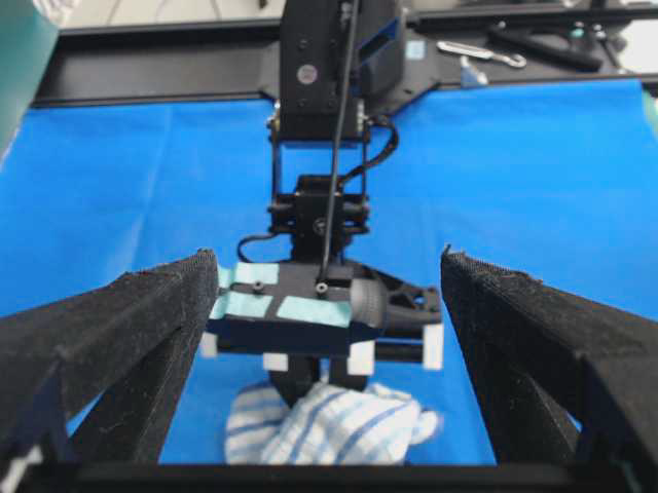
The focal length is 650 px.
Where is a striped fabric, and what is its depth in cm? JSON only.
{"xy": [336, 425], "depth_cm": 40.7}
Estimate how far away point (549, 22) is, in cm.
85.6
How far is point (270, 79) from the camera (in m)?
0.757
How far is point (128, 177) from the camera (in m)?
0.668
